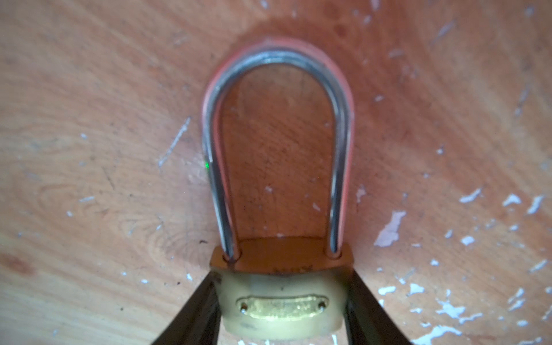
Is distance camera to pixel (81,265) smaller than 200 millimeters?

Yes

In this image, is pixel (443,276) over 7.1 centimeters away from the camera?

Yes

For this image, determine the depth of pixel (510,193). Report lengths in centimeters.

7.8 centimeters

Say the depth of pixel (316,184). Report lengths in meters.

0.074 meters

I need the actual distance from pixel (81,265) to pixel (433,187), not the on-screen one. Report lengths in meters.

0.159 meters

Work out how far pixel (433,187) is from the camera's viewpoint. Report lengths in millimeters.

76 millimeters

